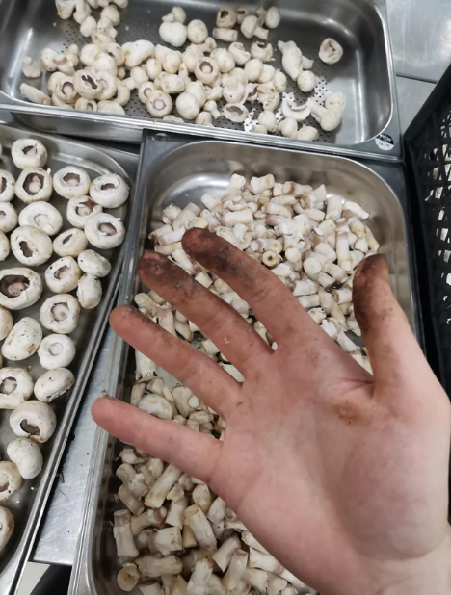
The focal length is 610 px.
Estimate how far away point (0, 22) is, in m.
0.799
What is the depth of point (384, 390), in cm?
41.1
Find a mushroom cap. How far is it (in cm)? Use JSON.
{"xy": [34, 421], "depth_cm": 60.2}
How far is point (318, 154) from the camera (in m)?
0.720
